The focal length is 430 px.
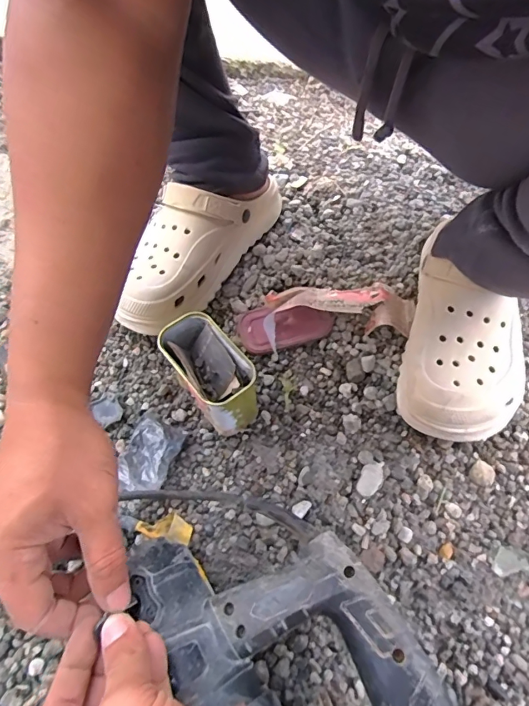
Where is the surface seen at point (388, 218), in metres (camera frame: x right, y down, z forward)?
(0.168, -0.181, 0.582)

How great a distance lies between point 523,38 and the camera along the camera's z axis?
0.178 m

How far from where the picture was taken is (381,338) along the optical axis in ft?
1.575

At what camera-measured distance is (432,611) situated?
35.1cm

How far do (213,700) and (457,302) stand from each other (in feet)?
1.208

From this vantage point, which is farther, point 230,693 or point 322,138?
point 322,138

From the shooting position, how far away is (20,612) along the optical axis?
8.96 inches

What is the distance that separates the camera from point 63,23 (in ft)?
0.759

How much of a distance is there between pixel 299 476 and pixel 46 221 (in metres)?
0.292

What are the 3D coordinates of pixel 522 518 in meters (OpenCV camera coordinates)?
(0.227, 0.146, 0.381)

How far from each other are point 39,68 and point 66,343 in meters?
0.153

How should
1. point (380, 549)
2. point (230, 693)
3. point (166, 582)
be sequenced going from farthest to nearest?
point (380, 549)
point (166, 582)
point (230, 693)

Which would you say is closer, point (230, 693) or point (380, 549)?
point (230, 693)

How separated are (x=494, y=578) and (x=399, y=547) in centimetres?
7.9

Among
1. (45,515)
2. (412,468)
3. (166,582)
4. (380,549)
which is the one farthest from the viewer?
(412,468)

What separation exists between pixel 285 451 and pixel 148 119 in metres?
0.300

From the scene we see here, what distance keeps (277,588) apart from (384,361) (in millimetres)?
261

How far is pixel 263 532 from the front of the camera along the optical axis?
14.80 inches

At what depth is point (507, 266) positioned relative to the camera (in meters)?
0.329

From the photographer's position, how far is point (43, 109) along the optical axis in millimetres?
242

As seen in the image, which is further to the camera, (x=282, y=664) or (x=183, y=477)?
(x=183, y=477)

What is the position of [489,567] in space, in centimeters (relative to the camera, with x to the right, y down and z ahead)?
(18.9, 18.0, 36.1)

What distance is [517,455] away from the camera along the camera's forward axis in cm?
41.2
